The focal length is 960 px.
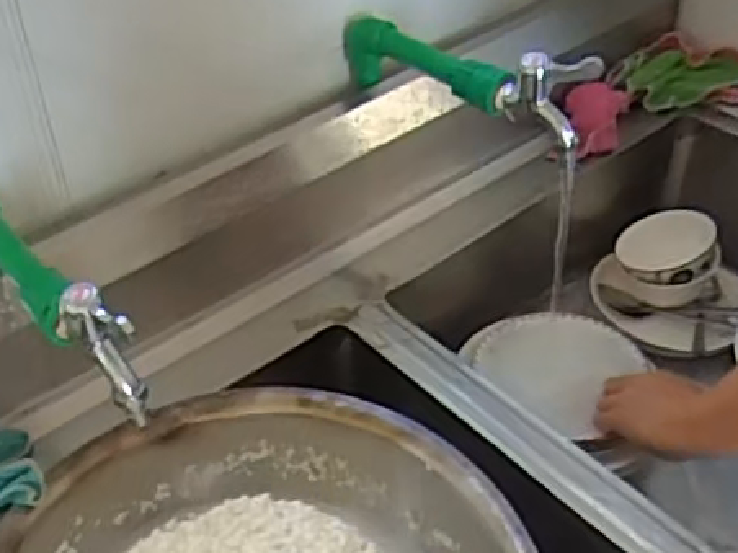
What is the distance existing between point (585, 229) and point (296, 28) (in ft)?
1.619

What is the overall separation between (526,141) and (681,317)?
272 millimetres

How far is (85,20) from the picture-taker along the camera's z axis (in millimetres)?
728

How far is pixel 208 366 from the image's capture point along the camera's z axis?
84.4 centimetres

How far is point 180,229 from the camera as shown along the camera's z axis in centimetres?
85.0

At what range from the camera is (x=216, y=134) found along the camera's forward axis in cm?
86.1

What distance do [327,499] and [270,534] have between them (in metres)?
0.176

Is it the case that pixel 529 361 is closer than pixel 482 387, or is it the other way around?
pixel 482 387

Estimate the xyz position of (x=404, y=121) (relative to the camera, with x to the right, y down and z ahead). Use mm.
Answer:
(34, -152, 947)

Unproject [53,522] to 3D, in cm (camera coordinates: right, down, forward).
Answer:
(-25.2, 19.7, 74.4)

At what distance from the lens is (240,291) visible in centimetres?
89.9

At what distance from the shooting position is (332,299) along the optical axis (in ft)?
3.043

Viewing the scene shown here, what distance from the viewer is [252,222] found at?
2.929ft

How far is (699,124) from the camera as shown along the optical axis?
1.140m

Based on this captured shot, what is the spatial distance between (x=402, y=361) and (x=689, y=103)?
0.525 m

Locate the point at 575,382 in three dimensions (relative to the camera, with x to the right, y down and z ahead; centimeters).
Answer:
(20.4, 10.5, 96.5)

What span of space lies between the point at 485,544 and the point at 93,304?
14.07 inches

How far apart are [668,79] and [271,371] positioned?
2.006 feet

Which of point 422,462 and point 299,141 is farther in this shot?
point 299,141

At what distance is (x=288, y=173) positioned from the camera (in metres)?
0.893

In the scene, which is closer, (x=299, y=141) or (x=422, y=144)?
(x=299, y=141)

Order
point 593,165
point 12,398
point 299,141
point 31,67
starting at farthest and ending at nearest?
point 593,165
point 299,141
point 12,398
point 31,67

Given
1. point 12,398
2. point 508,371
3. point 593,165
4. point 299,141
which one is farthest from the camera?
point 593,165
